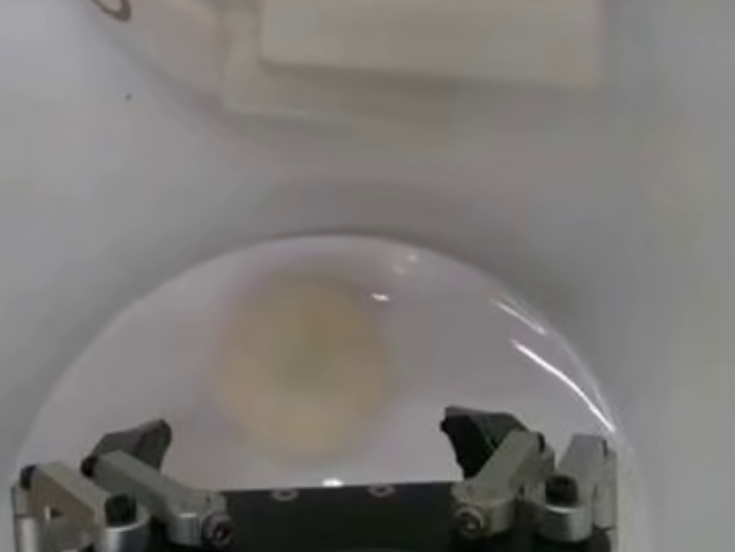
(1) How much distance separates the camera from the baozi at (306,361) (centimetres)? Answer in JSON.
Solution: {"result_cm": 32.9}
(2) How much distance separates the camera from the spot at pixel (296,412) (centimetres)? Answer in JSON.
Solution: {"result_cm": 32.7}
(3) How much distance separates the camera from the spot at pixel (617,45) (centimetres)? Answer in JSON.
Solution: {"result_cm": 39.6}
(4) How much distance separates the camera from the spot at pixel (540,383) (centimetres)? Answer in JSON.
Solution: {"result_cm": 36.2}
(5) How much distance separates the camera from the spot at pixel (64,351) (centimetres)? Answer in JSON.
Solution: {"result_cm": 29.9}
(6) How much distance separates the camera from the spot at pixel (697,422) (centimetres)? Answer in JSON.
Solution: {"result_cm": 39.1}
